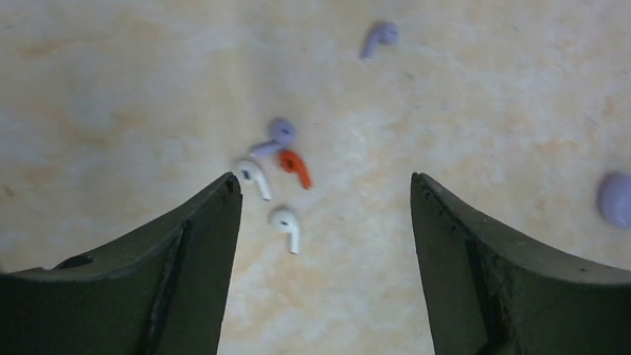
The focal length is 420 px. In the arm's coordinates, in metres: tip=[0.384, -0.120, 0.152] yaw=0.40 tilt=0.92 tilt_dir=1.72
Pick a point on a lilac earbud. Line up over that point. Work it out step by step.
Lilac earbud: pixel (276, 134)
Going straight down, the gripper lands at: (269, 161)
Offset right in the image: about 0.003 m
Offset up in the image: about 0.018 m
Image right, in the arm's axes = (cos(yaw), sin(yaw)) = (cos(0.40), sin(0.40)) = (0.921, 0.389)
Image up, in the arm's axes = (-sin(yaw), cos(yaw)) = (-0.389, 0.921)
Move = offset right * image right + offset up * image up = 0.003 * (0.921, 0.389) + 0.018 * (-0.389, 0.921) = (-0.004, 0.018) m
Goal = tip + move = (0.384, -0.120) + (-0.004, 0.018) = (0.380, -0.102) m
Distance to move = sqrt((-0.004)^2 + 0.018^2) = 0.018 m
Lined up before moving (within 0.02 m)? 0.018 < 0.02, so yes
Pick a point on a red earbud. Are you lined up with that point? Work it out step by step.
Red earbud: pixel (294, 167)
Going straight down, the gripper lands at: (269, 161)
Offset right in the image: about 0.016 m
Offset up in the image: about -0.005 m
Image right, in the arm's axes = (cos(yaw), sin(yaw)) = (cos(0.40), sin(0.40)) = (0.921, 0.389)
Image up, in the arm's axes = (-sin(yaw), cos(yaw)) = (-0.389, 0.921)
Move = offset right * image right + offset up * image up = 0.016 * (0.921, 0.389) + (-0.005) * (-0.389, 0.921) = (0.017, 0.002) m
Goal = tip + move = (0.384, -0.120) + (0.017, 0.002) = (0.401, -0.118) m
Distance to move = sqrt(0.017^2 + 0.002^2) = 0.017 m
Lined up (within 0.02 m)? 0.017 < 0.02, so yes
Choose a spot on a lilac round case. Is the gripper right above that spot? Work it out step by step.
Lilac round case: pixel (624, 200)
Going straight down, the gripper lands at: (269, 161)
Offset right in the image: about 0.312 m
Offset up in the image: about -0.043 m
Image right, in the arm's axes = (cos(yaw), sin(yaw)) = (cos(0.40), sin(0.40)) = (0.921, 0.389)
Image up, in the arm's axes = (-sin(yaw), cos(yaw)) = (-0.389, 0.921)
Move = offset right * image right + offset up * image up = 0.312 * (0.921, 0.389) + (-0.043) * (-0.389, 0.921) = (0.304, 0.082) m
Goal = tip + move = (0.384, -0.120) + (0.304, 0.082) = (0.688, -0.038) m
Distance to move = sqrt(0.304^2 + 0.082^2) = 0.315 m
Lined up (within 0.02 m)? 0.315 >= 0.02, so no
